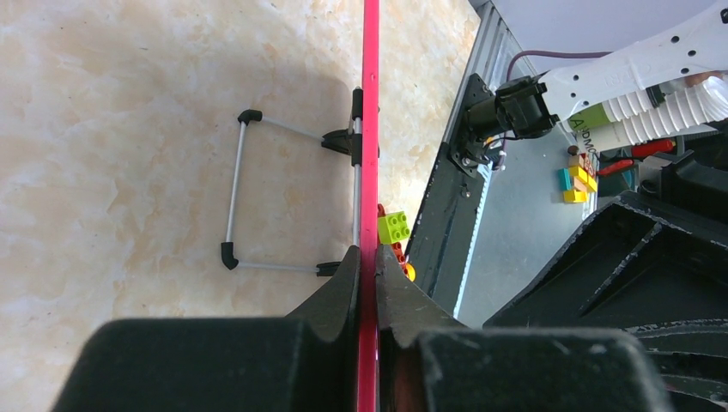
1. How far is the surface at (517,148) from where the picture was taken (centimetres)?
74.4 cm
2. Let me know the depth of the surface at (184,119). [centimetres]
33.2 cm
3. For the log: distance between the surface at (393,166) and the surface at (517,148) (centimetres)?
36.1 cm
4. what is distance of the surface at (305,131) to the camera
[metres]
0.413 m
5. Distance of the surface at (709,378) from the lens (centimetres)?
12.5 cm
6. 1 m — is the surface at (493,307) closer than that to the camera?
Yes
